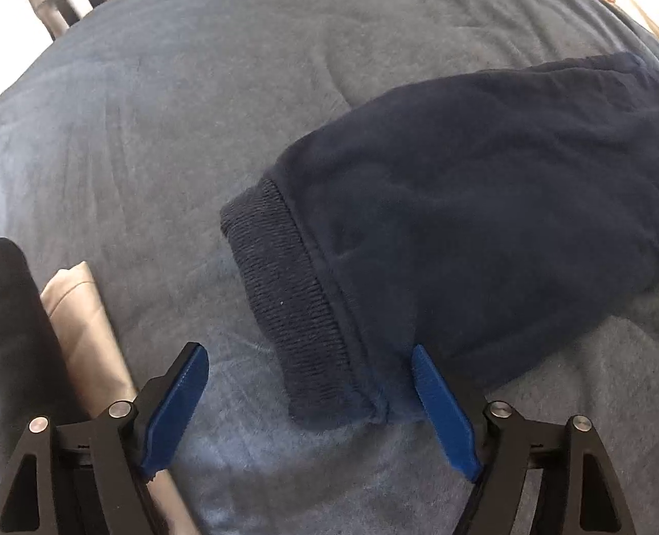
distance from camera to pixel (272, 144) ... 19 cm
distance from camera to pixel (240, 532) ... 11 cm
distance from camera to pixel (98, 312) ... 15 cm
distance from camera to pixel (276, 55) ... 22 cm
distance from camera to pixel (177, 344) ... 15 cm
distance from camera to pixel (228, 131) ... 20 cm
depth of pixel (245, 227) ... 13 cm
